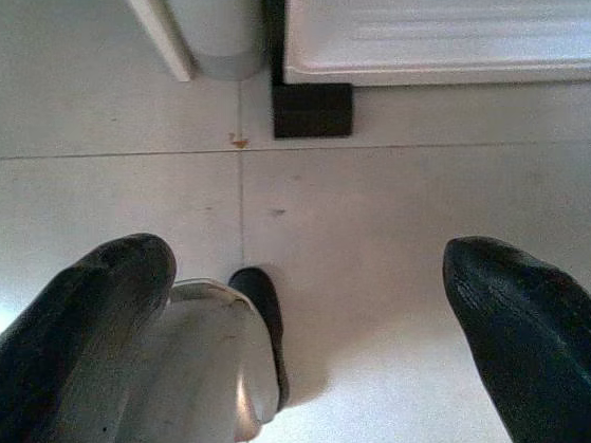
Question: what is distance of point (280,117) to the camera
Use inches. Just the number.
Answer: 23.6

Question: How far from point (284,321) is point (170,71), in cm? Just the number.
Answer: 40.1

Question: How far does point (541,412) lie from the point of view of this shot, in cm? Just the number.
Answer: 7.0

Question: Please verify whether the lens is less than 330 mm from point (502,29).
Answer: Nope

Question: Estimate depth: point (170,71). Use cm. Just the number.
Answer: 62.1

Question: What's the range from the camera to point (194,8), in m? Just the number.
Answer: 0.435

